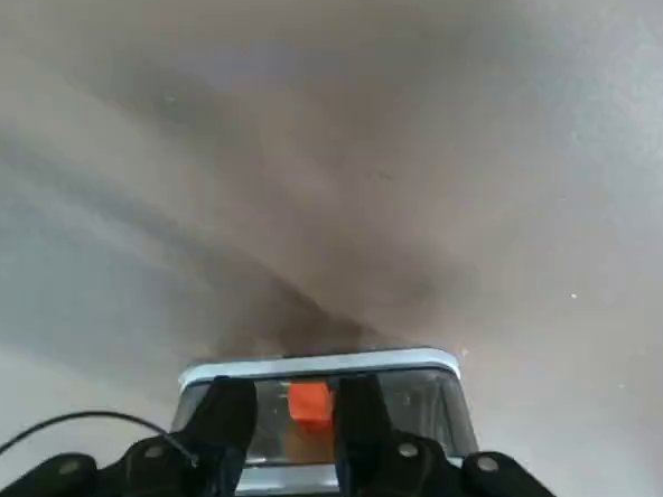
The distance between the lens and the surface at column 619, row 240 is fifteen centimetres.
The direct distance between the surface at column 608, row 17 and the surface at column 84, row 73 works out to thirteen centimetres.
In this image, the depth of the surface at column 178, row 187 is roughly fourteen centimetres.
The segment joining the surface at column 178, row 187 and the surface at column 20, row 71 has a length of five centimetres.
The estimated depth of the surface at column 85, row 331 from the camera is nineteen centimetres.
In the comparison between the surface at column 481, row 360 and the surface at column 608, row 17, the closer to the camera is the surface at column 608, row 17.
